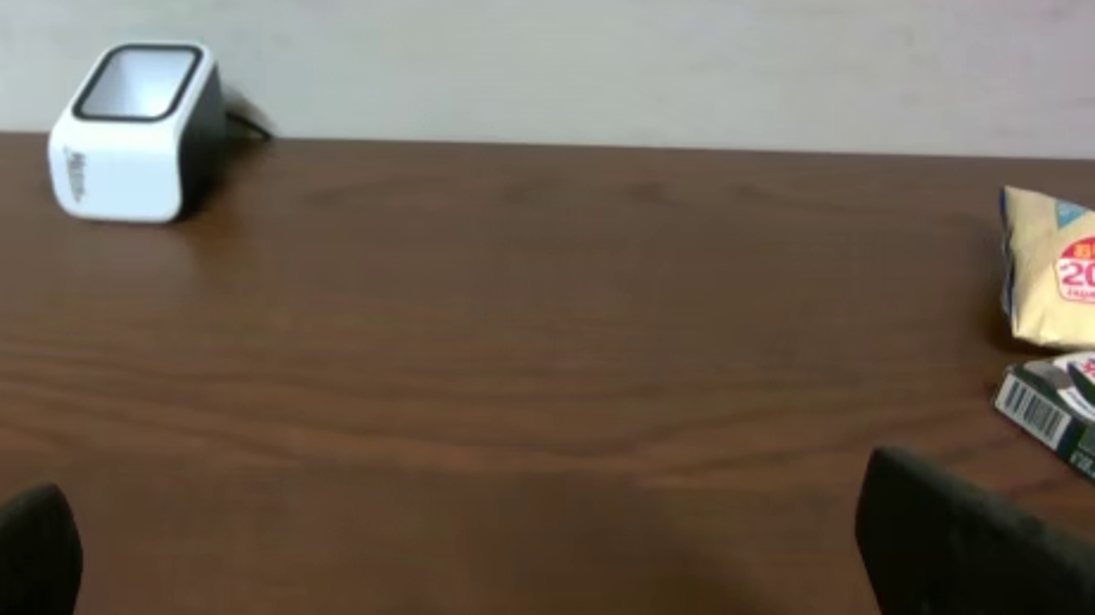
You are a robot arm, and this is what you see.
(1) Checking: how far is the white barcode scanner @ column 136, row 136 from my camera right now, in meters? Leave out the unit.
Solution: 0.483
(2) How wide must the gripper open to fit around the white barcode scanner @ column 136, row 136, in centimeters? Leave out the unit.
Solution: 11.6
